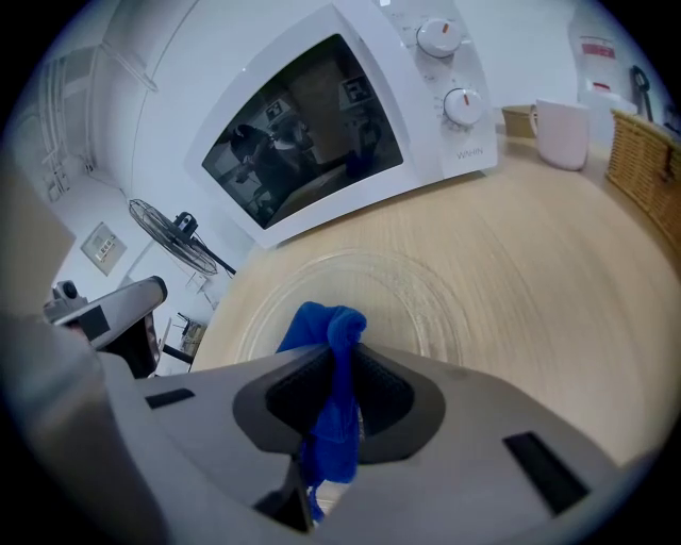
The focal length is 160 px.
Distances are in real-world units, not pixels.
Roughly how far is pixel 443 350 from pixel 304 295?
0.16 m

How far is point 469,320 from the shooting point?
0.09 metres

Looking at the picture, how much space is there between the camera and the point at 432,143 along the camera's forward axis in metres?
0.14

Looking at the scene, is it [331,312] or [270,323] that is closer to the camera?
[331,312]

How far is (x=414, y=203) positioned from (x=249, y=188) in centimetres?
25.5

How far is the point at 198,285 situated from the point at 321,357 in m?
2.73

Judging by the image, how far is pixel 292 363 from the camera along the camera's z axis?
7.7cm

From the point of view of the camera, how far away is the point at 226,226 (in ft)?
4.33

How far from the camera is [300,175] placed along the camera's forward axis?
20.6 cm

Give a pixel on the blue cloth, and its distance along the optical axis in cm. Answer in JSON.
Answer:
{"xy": [321, 325], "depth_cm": 11.3}

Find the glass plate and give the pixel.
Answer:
[431,290]

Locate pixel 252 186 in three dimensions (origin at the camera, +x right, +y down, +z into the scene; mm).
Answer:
(-146, -132, 226)

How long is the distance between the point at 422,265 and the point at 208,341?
1.365 ft

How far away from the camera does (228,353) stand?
20.5cm

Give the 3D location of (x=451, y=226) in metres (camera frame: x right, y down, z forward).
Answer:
(0.113, -0.044, 0.148)

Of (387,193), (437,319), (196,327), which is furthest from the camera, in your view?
(196,327)

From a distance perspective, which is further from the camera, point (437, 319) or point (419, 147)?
point (419, 147)

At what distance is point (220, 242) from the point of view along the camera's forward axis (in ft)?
4.88

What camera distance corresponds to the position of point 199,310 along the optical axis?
186.9 cm
